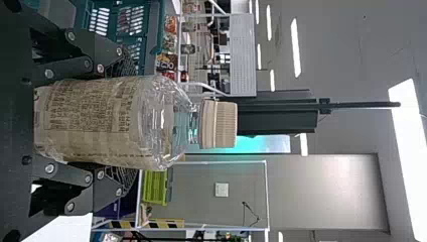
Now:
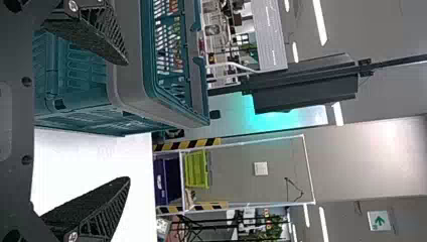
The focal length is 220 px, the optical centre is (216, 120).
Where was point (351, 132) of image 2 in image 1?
[311, 163]
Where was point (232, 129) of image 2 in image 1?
[198, 146]
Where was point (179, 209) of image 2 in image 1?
[132, 224]
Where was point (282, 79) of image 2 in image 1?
[249, 105]
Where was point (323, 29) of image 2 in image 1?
[298, 62]
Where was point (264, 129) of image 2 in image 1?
[229, 151]
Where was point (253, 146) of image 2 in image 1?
[217, 167]
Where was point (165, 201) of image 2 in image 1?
[117, 216]
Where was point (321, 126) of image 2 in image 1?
[284, 154]
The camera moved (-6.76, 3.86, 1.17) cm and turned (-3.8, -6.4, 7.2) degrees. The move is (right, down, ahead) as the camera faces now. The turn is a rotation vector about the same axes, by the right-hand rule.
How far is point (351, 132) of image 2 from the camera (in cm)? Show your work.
Match in image 1: (311, 163)
Lens distortion: small
With the camera's turn undone = (311, 163) rotated by (3.8, 6.4, -7.2) degrees = (345, 136)
Shift in x = 345 - 351 = -6 px, too small to triangulate
Depth ≈ 205.7 cm
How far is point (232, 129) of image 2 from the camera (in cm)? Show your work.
Match in image 1: (198, 146)
Lens distortion: small
With the camera's turn undone = (198, 146) rotated by (3.8, 6.4, -7.2) degrees = (225, 132)
Shift in x = 225 - 232 = -7 px, too small to triangulate
Depth ≈ 230.7 cm
